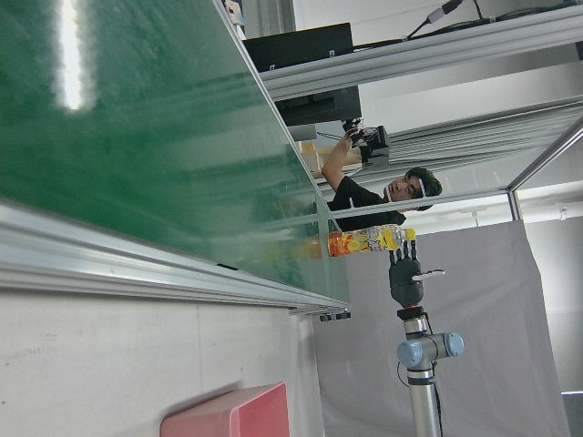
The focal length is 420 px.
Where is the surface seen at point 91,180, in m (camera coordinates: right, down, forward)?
(-0.084, -0.016, 0.175)

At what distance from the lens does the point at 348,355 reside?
1.774 metres

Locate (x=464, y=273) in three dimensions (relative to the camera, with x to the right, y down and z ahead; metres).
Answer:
(0.715, 0.233, 1.759)

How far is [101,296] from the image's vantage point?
48.8 centimetres

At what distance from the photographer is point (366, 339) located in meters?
1.772

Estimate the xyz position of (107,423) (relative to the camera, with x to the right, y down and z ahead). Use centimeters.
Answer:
(-20.7, 23.0, 46.8)

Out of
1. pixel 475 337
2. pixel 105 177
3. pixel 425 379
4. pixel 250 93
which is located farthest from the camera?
pixel 475 337

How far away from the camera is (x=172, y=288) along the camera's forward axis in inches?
9.31

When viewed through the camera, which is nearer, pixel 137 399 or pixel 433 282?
pixel 137 399

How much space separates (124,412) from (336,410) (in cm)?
141.8

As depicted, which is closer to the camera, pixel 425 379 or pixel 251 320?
pixel 251 320

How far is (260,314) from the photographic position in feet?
3.568

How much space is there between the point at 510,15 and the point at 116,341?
795 millimetres

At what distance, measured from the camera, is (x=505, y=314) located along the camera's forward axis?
5.535 feet

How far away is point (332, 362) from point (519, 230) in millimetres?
957

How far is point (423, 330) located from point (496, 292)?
50.6 cm

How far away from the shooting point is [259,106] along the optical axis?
50.5cm

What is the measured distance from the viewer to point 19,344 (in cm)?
36.9

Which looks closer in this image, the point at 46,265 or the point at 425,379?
the point at 46,265

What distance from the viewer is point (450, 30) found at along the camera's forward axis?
73.3cm

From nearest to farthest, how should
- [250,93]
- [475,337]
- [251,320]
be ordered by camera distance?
[250,93]
[251,320]
[475,337]

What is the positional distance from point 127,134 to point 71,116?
0.038m

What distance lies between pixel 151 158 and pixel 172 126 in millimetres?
39
